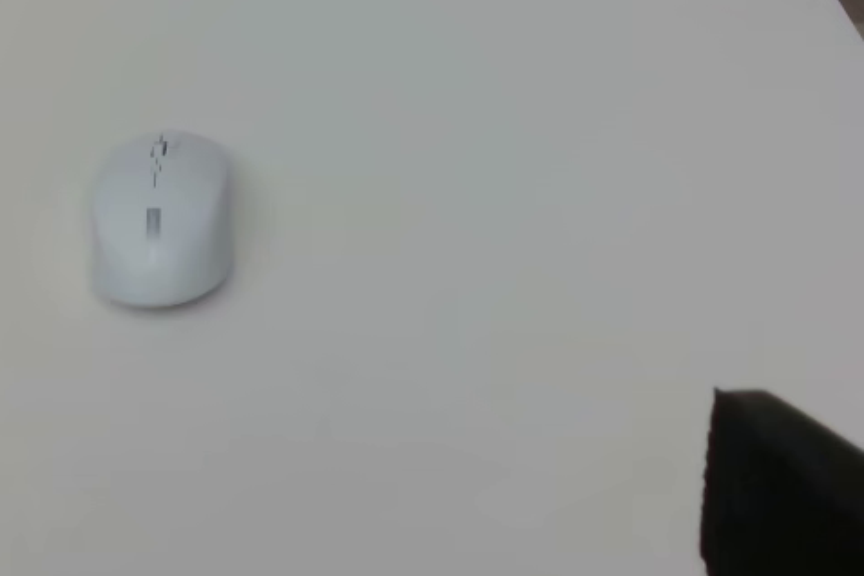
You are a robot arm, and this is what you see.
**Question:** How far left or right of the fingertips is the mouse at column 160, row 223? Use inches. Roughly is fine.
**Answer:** left by 2 in

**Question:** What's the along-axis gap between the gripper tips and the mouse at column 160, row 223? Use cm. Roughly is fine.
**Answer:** 32 cm

